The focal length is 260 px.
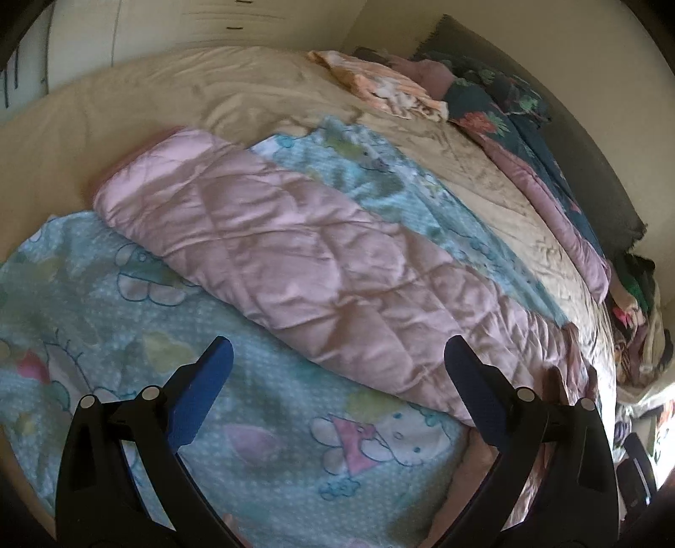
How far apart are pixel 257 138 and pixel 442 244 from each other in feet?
0.901

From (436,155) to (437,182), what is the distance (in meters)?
0.174

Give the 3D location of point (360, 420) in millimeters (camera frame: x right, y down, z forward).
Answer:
(17, 109, 162)

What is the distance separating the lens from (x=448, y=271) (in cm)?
25.6

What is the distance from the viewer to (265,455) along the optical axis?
12.5cm

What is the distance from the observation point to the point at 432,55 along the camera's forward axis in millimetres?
1053

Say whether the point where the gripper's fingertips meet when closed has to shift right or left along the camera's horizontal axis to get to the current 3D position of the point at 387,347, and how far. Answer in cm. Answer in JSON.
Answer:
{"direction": "right", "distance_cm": 3.6}

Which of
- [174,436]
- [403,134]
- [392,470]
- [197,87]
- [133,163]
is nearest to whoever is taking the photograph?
[174,436]

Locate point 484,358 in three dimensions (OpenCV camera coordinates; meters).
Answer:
(0.139, 0.085, 0.206)

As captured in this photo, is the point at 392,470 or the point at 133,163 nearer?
the point at 392,470

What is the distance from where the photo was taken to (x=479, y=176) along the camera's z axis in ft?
2.074

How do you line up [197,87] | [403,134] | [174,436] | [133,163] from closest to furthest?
[174,436], [133,163], [197,87], [403,134]

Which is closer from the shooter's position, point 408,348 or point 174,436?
point 174,436

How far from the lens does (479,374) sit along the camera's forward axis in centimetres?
7.7

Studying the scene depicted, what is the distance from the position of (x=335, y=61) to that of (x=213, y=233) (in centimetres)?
76.2

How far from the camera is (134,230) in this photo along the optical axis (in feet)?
0.502

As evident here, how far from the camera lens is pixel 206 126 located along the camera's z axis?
0.270 m

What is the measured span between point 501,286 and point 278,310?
328mm

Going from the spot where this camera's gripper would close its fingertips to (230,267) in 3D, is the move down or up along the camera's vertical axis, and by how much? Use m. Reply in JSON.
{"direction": "up", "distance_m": 0.035}

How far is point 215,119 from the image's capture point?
11.21 inches

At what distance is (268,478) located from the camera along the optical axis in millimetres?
116

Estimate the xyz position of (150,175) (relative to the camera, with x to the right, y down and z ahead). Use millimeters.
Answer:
(-169, -84, 180)

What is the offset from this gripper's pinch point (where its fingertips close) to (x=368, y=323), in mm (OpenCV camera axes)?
(23, 5, 51)

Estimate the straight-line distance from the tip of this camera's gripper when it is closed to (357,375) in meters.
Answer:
0.054

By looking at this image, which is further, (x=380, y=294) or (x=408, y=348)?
(x=380, y=294)

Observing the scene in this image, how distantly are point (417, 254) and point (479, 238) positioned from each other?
192mm

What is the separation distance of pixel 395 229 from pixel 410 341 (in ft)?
0.432
